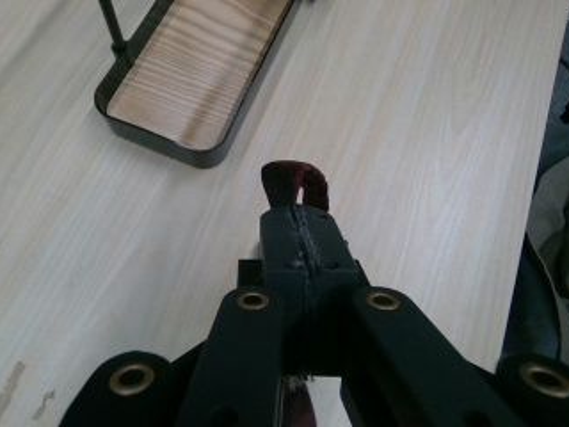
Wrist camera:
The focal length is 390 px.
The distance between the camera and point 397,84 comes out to 33 cm.
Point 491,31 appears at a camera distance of 35 cm.
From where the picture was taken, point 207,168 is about 28 cm away.
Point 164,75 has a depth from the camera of 29 cm.
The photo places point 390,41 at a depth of 34 cm.
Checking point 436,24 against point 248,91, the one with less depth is point 248,91.
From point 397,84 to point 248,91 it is 13 cm.
